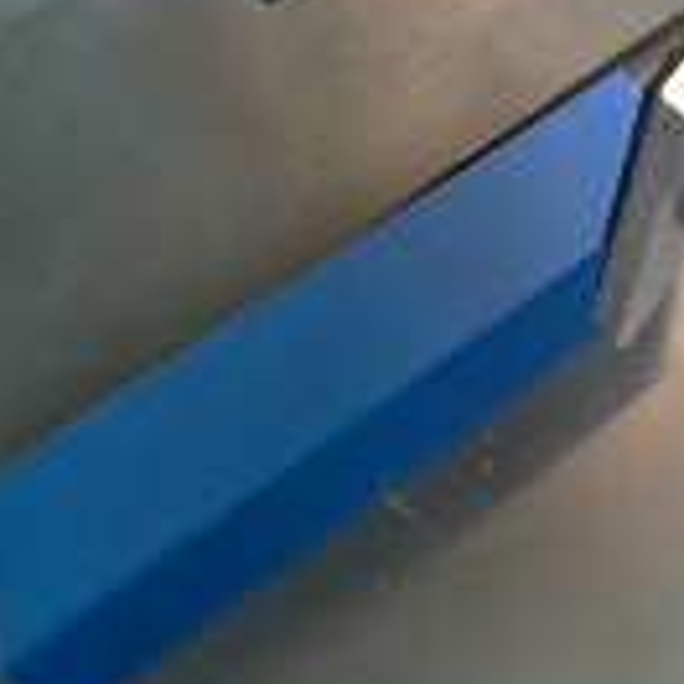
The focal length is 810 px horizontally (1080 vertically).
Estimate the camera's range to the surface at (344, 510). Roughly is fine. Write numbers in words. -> Two hundred twenty-four millimetres.
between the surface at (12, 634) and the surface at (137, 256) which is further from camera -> The surface at (137, 256).
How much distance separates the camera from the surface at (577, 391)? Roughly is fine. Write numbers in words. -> Two hundred thirty-five millimetres.
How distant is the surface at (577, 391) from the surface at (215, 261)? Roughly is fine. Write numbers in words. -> One hundred twelve millimetres.
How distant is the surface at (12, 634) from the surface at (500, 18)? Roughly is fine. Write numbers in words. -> One hundred ninety-five millimetres.
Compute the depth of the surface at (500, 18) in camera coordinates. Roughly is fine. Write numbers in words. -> Two hundred sixty-three millimetres.
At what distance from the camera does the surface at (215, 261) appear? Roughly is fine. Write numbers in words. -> Two hundred forty-seven millimetres.
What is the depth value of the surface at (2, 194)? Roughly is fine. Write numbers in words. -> Two hundred thirty-one millimetres.
